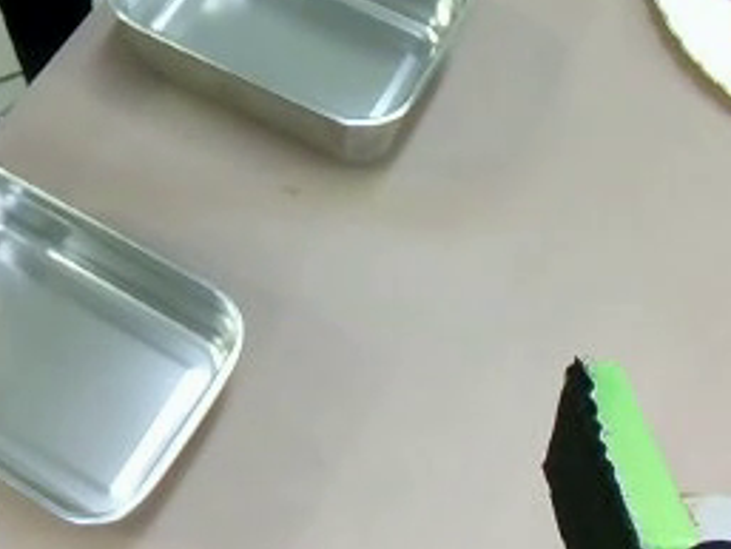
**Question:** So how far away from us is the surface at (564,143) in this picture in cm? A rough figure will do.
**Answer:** around 59 cm

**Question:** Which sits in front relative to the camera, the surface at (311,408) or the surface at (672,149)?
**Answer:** the surface at (311,408)

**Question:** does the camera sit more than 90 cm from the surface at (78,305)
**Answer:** no

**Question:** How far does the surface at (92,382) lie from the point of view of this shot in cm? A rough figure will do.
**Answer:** around 50 cm

